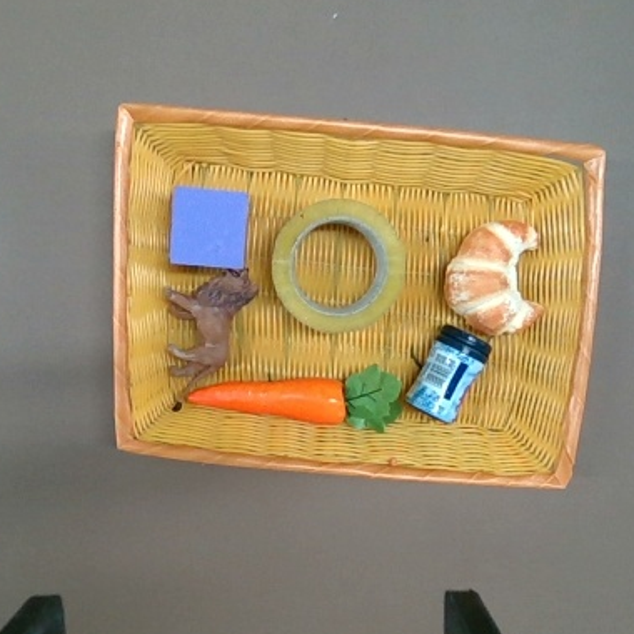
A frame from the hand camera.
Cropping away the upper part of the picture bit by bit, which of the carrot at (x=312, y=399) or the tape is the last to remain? The carrot.
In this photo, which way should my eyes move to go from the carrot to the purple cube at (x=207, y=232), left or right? Left.
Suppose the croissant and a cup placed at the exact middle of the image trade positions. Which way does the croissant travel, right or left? Left.
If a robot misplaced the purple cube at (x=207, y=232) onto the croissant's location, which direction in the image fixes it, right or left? Left.
